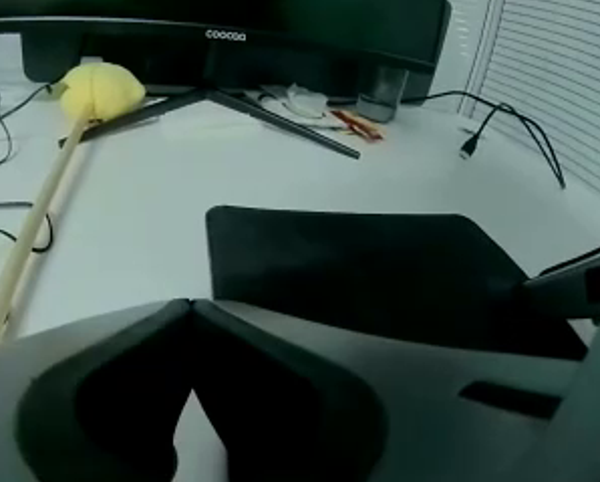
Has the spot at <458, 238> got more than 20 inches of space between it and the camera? nope
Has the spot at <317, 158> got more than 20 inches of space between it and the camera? nope
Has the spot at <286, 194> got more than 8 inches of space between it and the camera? yep
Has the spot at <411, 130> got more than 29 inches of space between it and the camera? nope
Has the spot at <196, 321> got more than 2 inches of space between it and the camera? yep
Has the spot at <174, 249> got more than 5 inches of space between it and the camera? yep
